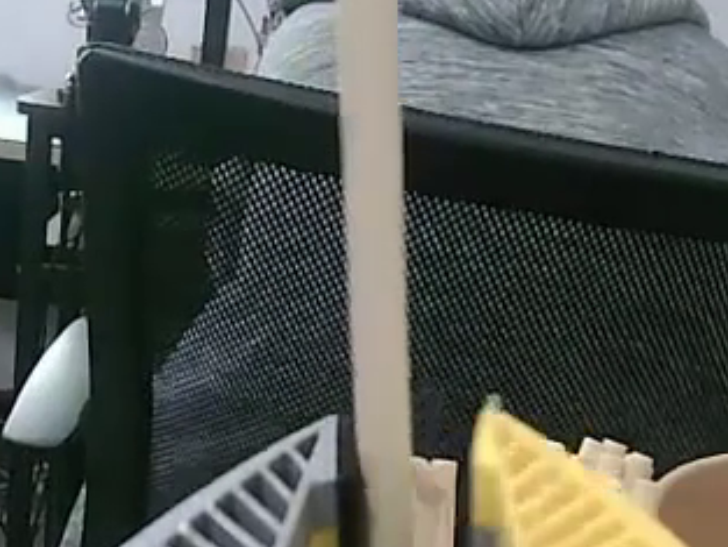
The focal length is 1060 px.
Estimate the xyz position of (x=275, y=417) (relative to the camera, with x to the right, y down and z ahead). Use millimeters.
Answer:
(-50, 82, 608)

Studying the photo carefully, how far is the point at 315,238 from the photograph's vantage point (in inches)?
21.67

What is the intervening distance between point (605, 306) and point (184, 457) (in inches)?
10.20

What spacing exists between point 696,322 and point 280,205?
250 millimetres

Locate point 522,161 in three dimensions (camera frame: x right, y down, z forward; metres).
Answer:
(0.077, -0.054, 0.511)

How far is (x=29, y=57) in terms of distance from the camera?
86.17 inches

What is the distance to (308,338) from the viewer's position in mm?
584

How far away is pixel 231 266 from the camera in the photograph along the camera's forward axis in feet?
1.860

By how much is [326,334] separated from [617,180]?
0.177 metres

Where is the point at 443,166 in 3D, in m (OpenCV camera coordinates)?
(0.039, -0.052, 0.512)

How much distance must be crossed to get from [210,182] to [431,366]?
164 millimetres

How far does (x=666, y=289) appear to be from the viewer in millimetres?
582

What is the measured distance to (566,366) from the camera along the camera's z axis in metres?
0.613

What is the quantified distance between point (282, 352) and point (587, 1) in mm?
328

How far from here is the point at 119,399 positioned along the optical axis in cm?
60.8

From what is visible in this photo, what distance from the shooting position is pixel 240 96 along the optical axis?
508 millimetres

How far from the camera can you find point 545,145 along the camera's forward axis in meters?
0.512

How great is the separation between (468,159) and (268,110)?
0.327 feet
